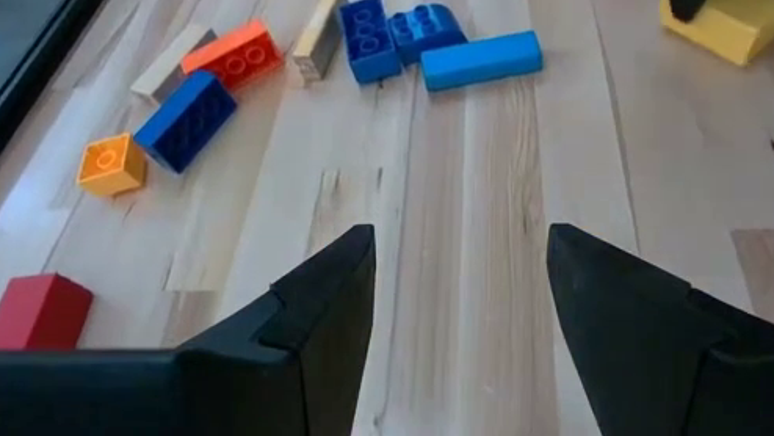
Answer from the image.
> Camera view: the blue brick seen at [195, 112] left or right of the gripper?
Left, no doubt.
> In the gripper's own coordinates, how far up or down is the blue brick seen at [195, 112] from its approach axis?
The TCP, moving up or down in the tool frame to center on the blue brick seen at [195, 112], needs to go 2.9 centimeters down.
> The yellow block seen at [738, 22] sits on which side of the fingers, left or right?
Right, I think.
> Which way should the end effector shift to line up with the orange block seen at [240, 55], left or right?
Should be left.
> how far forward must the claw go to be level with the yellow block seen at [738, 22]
19.6 centimeters from the fingertips.
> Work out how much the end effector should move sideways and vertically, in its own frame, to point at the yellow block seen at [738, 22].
It's 17.2 centimeters to the right and 3.3 centimeters up in the gripper's frame.
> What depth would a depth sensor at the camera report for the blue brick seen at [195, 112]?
Somewhere near 33.8 centimeters.
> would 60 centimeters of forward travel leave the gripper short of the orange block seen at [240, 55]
No
